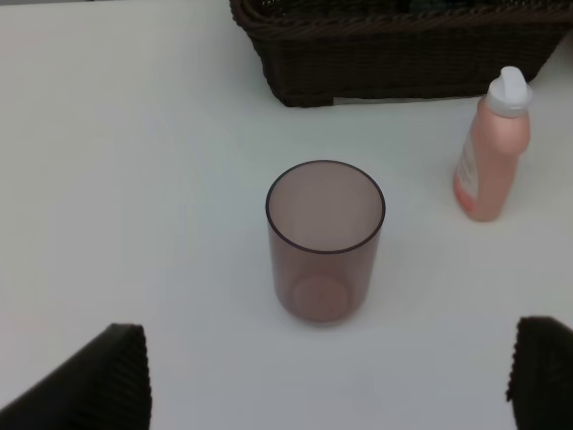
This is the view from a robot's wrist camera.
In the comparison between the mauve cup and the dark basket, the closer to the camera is the mauve cup.
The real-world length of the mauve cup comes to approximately 4 inches.
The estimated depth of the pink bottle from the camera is 16 inches.
